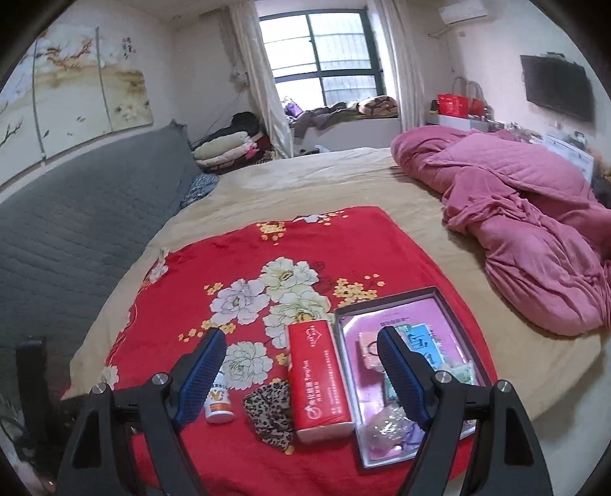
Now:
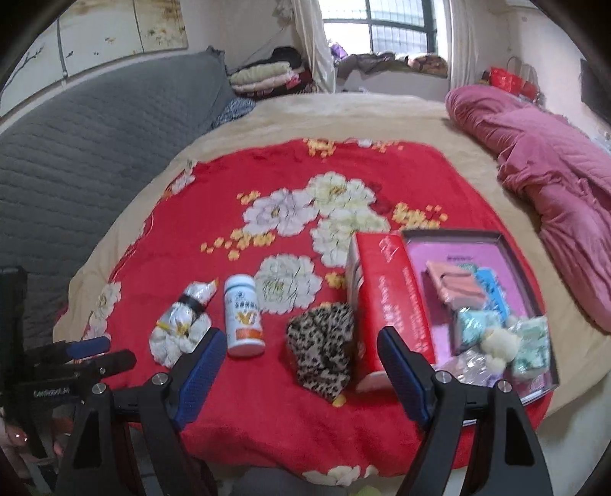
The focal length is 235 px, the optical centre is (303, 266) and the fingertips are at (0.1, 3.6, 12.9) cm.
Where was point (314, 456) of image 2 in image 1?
[275, 491]
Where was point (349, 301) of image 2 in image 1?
[289, 378]
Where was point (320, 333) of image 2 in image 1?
[267, 404]
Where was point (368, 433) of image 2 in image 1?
[315, 472]
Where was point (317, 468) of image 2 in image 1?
out of view
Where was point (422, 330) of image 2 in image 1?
[337, 398]
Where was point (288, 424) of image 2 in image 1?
[253, 468]
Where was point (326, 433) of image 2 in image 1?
[282, 473]
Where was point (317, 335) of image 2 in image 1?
[264, 405]
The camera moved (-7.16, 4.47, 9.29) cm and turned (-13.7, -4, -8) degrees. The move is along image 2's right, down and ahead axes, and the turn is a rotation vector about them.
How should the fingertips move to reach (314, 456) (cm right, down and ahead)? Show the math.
In image 1: (275, 491)
Lens distortion: too large to triangulate
Depth: about 18.7 cm
Right of the camera: about 1.2 cm
Down from the camera: about 20.1 cm
From the fingertips = (right, down, depth) - fingertips = (1.2, 20.1, 18.7) - (0.1, 3.6, 12.9) = (1.1, 16.5, 5.8) cm
Between the fingers? no
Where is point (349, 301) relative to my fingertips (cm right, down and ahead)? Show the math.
In image 1: (289, 378)
Lens distortion: too large to triangulate
Depth: about 28.3 cm
Right of the camera: about 5.7 cm
Down from the camera: about 4.3 cm
From the fingertips = (right, down, depth) - fingertips = (5.7, 4.3, 28.3) - (0.1, 3.6, 12.9) = (5.6, 0.7, 15.4) cm
Between the fingers? no
